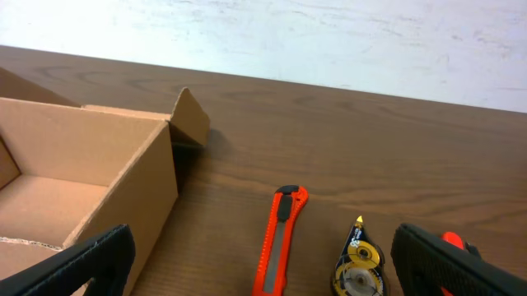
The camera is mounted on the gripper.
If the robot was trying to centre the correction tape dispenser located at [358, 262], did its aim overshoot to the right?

no

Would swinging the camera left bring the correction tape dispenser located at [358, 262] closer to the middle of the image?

no

